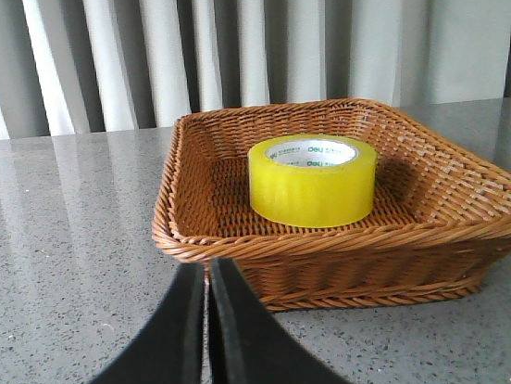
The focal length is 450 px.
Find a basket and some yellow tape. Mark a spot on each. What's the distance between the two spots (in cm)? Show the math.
Basket: pixel (429, 239), depth ≈ 25.6 cm
Yellow tape: pixel (312, 181), depth ≈ 36.1 cm
Difference in the image plane ≈ 5.3 cm
Depth difference = 36.1 − 25.6 = 10.5 cm
Distance = √(difference in the image plane² + depth difference²) = √(5.3² + 10.5²) = 11.8 cm
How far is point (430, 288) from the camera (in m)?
0.29
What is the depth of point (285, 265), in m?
0.27
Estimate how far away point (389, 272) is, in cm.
28.3
